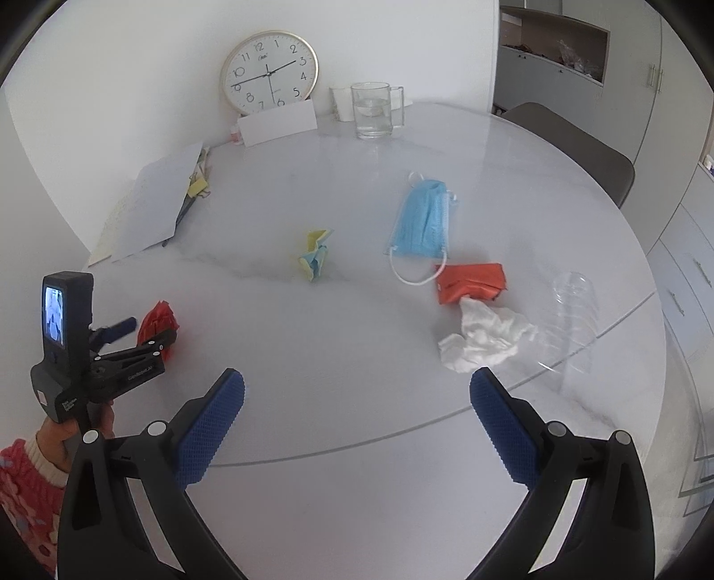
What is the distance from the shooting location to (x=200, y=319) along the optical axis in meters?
0.302

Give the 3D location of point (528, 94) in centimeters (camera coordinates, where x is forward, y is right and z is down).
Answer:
(147.3, 141.2, -163.4)

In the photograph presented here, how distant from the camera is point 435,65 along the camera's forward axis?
1.952 feet

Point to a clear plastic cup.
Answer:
(573,312)

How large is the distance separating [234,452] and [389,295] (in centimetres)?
23.0

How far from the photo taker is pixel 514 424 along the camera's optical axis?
0.234 feet

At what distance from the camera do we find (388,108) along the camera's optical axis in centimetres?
47.6

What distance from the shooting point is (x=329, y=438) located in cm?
21.8

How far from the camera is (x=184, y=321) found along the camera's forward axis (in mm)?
303

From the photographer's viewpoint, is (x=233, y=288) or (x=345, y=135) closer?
(x=233, y=288)

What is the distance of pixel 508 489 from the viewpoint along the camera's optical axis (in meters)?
0.169

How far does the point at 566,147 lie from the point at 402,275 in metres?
0.641

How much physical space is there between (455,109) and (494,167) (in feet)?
1.219

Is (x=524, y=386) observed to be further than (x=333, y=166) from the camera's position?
No

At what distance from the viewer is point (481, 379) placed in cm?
10.0

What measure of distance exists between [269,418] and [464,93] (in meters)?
1.011

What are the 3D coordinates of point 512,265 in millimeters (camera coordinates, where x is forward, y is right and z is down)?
(306, 196, -36)

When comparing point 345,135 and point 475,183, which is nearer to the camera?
point 475,183
